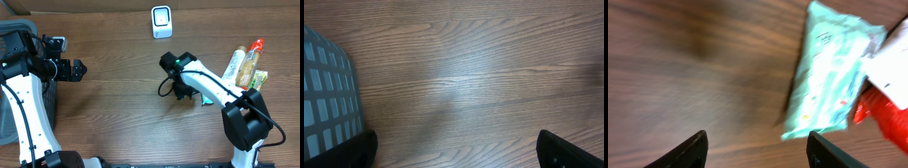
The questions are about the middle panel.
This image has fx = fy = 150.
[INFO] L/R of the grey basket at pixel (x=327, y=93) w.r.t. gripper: left
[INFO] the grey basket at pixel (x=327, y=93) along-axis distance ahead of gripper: 0.097 m
